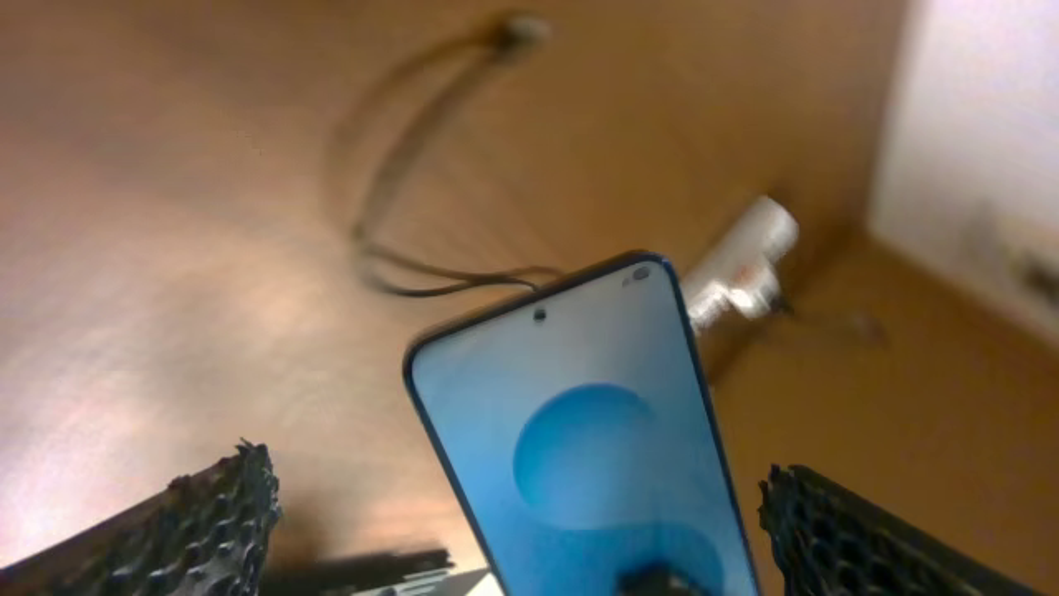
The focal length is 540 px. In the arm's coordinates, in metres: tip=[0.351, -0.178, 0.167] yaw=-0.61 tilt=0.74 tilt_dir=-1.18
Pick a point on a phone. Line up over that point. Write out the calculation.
Phone: pixel (556, 386)
Going straight down, the gripper lands at: (226, 95)
Offset right in the image ~ 0.030 m
Offset up in the image ~ -0.028 m
Image right, in the arm's axes = (cos(yaw), sin(yaw)) = (cos(-0.61), sin(-0.61)) = (0.820, -0.573)
Image up, in the arm's axes = (-sin(yaw), cos(yaw)) = (0.573, 0.820)
Move = offset right * image right + offset up * image up = 0.030 * (0.820, -0.573) + (-0.028) * (0.573, 0.820) = (0.009, -0.040) m
Target = tip + move = (0.351, -0.178) + (0.009, -0.040) = (0.360, -0.218) m
Distance to move = sqrt(0.009**2 + (-0.040)**2) = 0.041 m
Lined up already (within 0.02 m)? 0.041 >= 0.02, so no
